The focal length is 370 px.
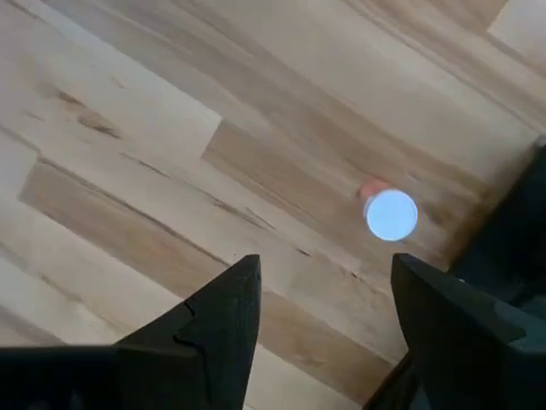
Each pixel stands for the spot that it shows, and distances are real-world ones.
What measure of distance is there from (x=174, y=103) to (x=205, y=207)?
0.244 feet

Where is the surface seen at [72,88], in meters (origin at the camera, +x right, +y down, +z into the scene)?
(-0.137, -0.080, 0.260)

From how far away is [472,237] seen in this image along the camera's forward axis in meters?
0.247

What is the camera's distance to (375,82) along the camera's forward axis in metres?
0.234

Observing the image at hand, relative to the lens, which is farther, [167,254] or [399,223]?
[167,254]

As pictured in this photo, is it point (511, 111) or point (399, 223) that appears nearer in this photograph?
point (399, 223)

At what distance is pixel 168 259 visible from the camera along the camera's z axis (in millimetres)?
280

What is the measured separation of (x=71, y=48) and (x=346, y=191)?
0.209 m

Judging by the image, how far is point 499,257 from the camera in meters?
0.226

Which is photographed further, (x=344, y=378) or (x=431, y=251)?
(x=344, y=378)

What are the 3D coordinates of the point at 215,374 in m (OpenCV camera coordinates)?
(-0.010, 0.030, 0.065)

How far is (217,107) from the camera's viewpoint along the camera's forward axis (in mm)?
250

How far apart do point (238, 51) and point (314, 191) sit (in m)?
0.105

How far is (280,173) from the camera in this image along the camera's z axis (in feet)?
0.837

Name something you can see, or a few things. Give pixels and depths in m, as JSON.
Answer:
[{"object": "reddish bottle", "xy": [389, 213], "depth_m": 0.188}]

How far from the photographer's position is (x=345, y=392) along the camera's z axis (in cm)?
28.8

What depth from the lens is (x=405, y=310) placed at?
0.093m

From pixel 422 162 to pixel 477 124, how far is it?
42mm
